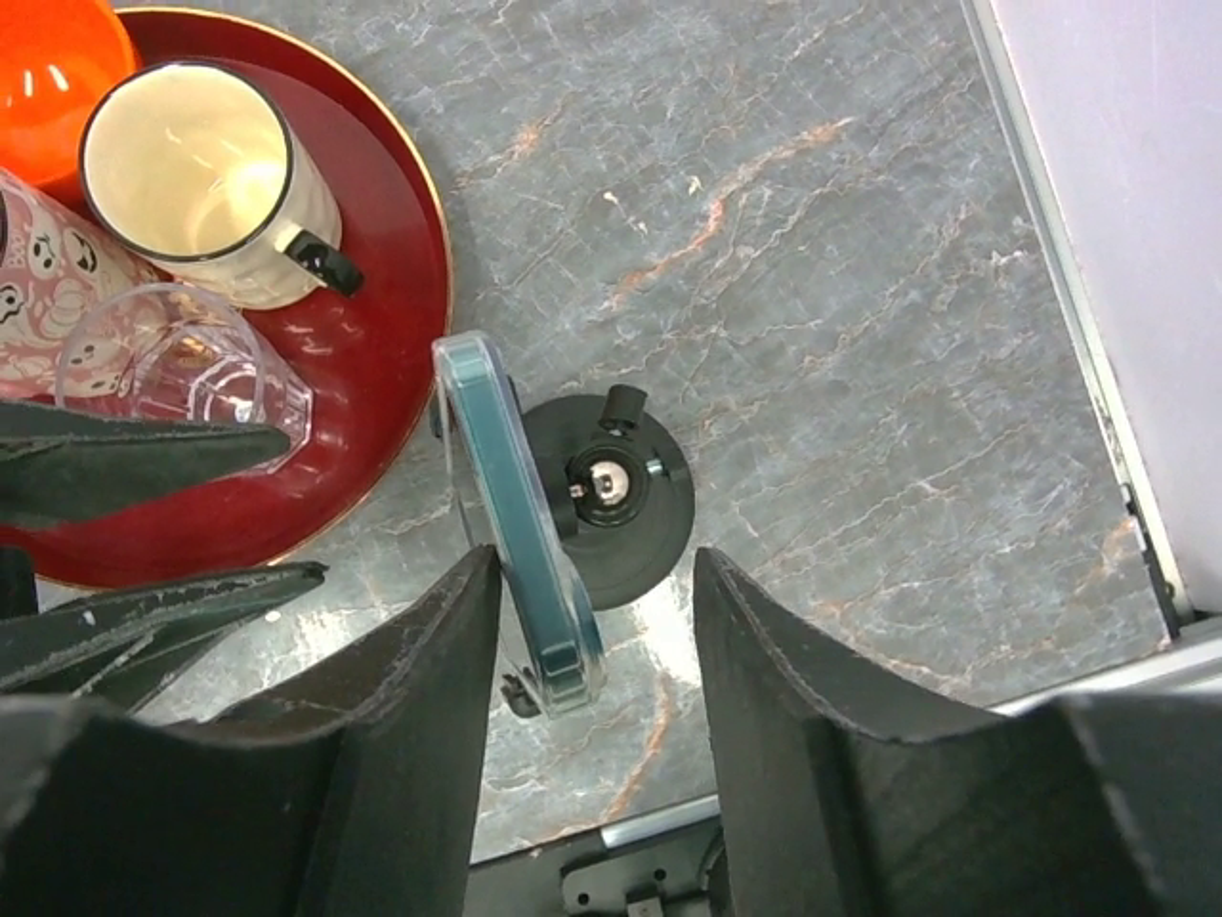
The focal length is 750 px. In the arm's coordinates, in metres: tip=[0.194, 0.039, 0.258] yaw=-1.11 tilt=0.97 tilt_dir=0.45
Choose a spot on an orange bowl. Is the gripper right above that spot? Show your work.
Orange bowl: pixel (69, 48)
Spot straight below the gripper: (592, 547)
Offset right in the picture ≈ -0.257 m
Offset up in the picture ≈ 0.245 m
Picture right, in the arm's axes = (cos(yaw), sin(yaw)) = (cos(-1.11), sin(-1.11)) = (0.445, -0.896)
Picture up, in the arm's axes = (-sin(yaw), cos(yaw)) = (0.896, 0.445)
Move = offset right · picture right + offset up · picture up = -0.257 · (0.445, -0.896) + 0.245 · (0.896, 0.445) = (0.105, 0.339) m
Goal = tip + move = (0.194, 0.039) + (0.105, 0.339) = (0.299, 0.378) m
Length of the move = √(0.105² + 0.339²) = 0.355 m
Lined up (within 0.02 m)? 0.355 ≥ 0.02, so no
